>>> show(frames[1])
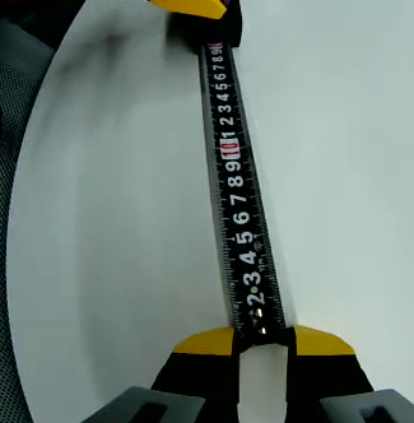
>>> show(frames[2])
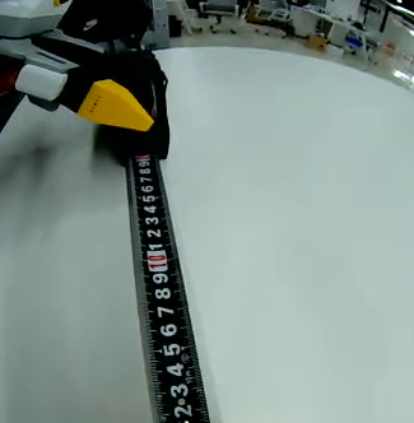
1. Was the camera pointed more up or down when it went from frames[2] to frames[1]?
Down
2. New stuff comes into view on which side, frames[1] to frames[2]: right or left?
Right
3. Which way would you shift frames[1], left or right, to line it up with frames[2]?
Left
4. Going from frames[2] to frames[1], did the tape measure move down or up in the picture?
Up
